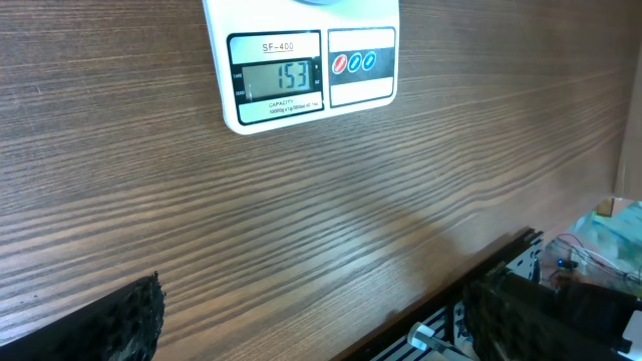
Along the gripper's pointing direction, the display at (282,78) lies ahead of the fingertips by 0.15 metres.
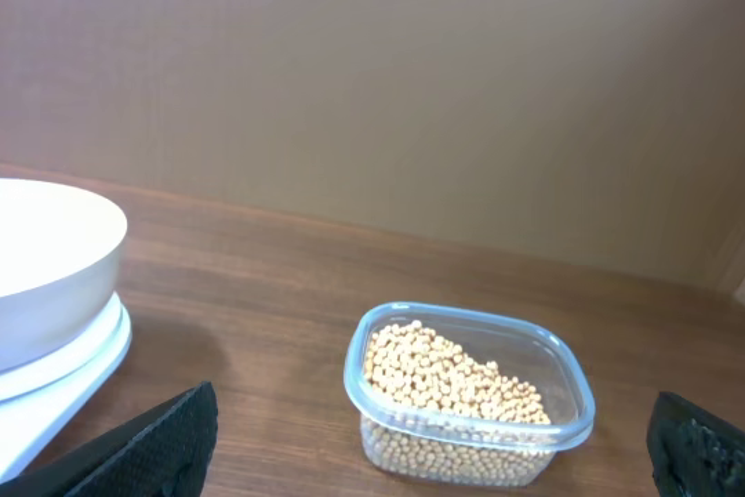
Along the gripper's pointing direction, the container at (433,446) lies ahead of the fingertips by 0.12 metres.
